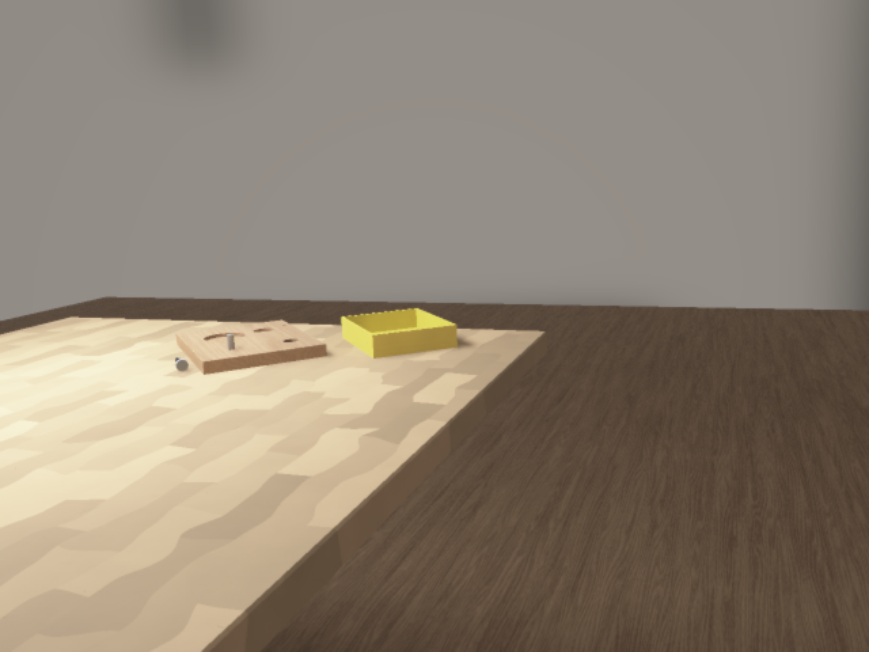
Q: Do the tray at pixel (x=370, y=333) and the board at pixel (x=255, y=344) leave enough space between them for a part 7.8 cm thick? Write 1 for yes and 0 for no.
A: 0
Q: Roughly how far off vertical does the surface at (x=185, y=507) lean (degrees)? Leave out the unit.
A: 90
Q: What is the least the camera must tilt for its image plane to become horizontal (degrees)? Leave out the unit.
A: 79
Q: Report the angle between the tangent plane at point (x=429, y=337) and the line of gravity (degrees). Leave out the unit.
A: 0
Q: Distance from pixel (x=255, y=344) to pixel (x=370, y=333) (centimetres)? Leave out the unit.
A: 14.9
